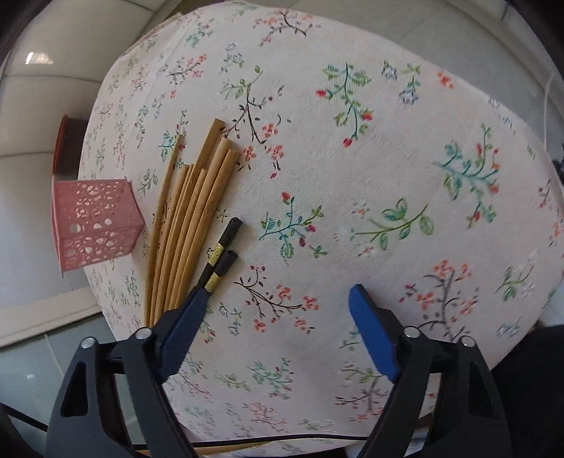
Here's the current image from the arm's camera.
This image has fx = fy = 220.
the point at x=328, y=164 distance from the point at x=319, y=332 (centimetres): 10.3
the point at x=319, y=332 depth (from camera) (centimetres): 12.9
the point at x=361, y=401 distance from viewpoint (centimetres): 12.1
depth reading for the point at x=427, y=185 (centimetres): 9.0
the point at x=328, y=164 camera range (centimetres): 11.2
dist the point at x=225, y=254 to the point at x=427, y=185 (centimetres): 13.2
